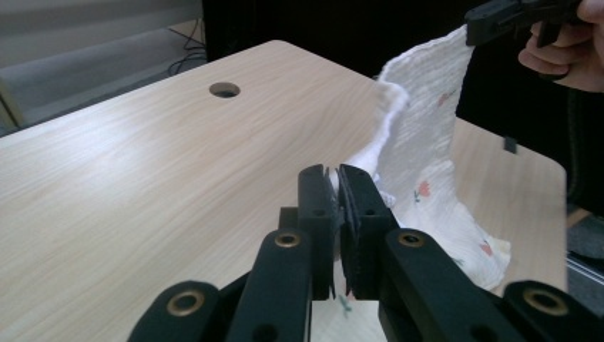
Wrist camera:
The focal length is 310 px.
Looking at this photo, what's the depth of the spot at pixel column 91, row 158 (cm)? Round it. Maybe 35 centimeters.
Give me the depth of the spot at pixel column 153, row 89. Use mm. About 473 millimeters from the camera.
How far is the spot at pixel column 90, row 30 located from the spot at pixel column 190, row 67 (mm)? It comes to 528 millimeters.
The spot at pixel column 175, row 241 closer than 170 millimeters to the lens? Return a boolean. false
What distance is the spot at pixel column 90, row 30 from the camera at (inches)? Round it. Around 52 inches.
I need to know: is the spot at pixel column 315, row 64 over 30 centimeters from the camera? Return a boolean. true
